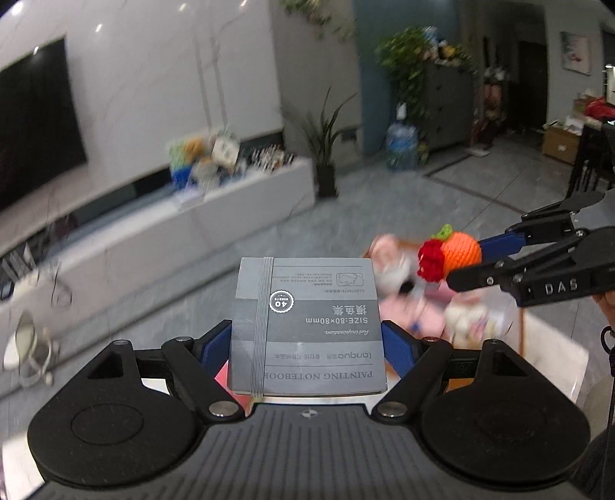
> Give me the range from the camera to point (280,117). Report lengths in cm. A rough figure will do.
about 171 centimetres
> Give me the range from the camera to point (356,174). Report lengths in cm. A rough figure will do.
about 229 centimetres
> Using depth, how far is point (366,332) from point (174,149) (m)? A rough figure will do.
about 1.59 metres
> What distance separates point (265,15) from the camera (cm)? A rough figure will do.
about 129 centimetres
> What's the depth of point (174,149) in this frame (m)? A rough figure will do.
about 1.37 metres
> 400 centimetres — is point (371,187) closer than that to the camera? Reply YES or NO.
YES
